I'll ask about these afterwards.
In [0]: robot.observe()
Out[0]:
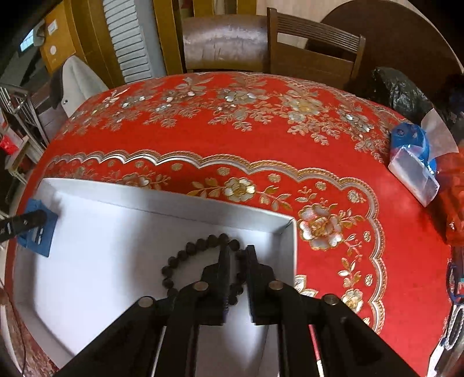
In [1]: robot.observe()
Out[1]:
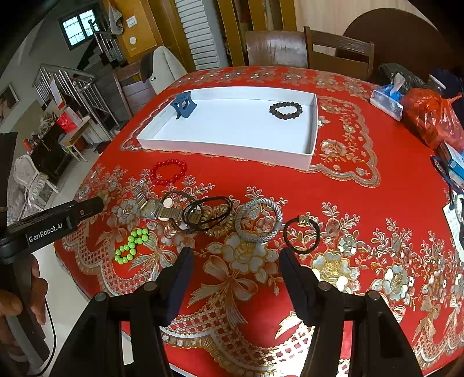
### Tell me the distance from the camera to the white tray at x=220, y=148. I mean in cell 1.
About 26.2 cm

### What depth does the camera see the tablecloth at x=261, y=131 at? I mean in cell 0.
About 20.8 cm

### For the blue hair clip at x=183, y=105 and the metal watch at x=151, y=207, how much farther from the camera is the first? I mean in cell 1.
About 12.9 cm

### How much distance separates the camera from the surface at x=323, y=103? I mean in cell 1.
About 33.2 cm

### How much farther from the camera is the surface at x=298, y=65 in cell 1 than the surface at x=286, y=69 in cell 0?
23.4 cm

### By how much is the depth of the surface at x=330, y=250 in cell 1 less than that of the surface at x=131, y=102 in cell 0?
8.0 cm

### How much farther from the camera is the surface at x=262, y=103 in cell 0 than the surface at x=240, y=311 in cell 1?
7.2 cm

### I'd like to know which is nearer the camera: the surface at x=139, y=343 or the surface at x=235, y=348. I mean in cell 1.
The surface at x=139, y=343

